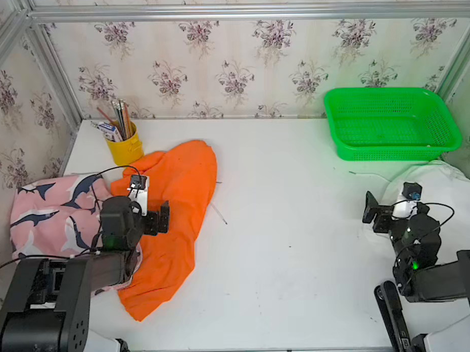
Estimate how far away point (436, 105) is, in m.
1.187
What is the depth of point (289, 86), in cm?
118.5
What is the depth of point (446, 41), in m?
1.055
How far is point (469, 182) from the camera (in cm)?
102.9
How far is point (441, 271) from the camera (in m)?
0.616
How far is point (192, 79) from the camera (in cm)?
116.6
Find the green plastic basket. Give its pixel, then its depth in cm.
(367, 124), 122.7 cm
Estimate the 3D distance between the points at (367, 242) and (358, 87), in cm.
50.2
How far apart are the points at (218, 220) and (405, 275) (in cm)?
47.3
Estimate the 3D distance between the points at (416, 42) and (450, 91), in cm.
21.0
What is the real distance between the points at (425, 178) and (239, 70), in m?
0.624
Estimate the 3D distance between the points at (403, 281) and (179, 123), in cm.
83.7
